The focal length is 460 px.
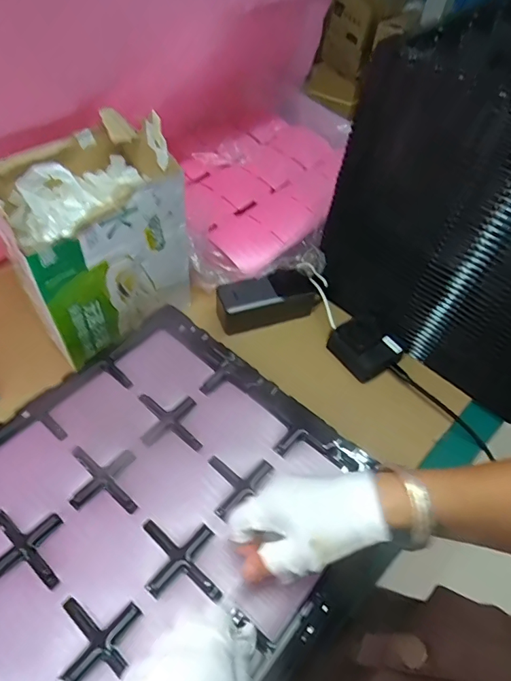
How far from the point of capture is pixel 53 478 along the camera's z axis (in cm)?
43.8

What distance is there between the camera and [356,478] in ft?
1.191

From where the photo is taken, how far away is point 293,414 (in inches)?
19.16

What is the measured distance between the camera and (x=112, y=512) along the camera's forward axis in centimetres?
42.0

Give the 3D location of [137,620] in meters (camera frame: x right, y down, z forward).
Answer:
(-0.095, 0.225, 0.372)

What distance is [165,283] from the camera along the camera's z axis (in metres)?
0.589

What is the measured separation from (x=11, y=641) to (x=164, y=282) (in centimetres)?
39.0

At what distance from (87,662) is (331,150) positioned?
795 mm

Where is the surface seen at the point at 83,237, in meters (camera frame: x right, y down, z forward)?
(-0.169, -0.101, 0.453)

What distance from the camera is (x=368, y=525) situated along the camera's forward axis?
1.106 feet

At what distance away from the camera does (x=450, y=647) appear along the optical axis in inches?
10.74

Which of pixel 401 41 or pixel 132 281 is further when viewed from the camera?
pixel 132 281

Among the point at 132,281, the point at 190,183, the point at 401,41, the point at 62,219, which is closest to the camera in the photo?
the point at 401,41

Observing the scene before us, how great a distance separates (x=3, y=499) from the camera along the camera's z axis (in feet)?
1.383

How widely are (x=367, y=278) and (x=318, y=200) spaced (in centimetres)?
17.0

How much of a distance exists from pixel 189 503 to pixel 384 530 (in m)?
0.181

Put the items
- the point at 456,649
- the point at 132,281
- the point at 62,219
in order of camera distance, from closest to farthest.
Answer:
the point at 456,649
the point at 62,219
the point at 132,281

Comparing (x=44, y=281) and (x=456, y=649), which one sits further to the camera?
(x=44, y=281)

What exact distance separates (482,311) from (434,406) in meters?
0.135

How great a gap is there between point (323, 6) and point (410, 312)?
579 millimetres

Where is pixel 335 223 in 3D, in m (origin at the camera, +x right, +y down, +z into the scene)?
(0.106, -0.155, 0.612)

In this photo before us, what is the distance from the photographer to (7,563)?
39.0cm

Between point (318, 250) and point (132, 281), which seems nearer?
point (132, 281)
